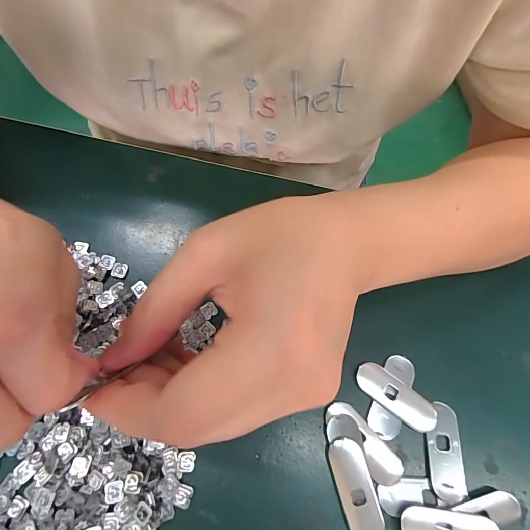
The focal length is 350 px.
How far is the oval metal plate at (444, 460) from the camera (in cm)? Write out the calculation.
Edge pixels: (435, 401), (451, 507)
True size ≈ 6.2 cm
Size in the image = √((451 - 435)² + (507 - 401)²) = 107 px
Depth = focal length · true size / size in the image = 350 · 6.2 / 107 = 20.3 cm
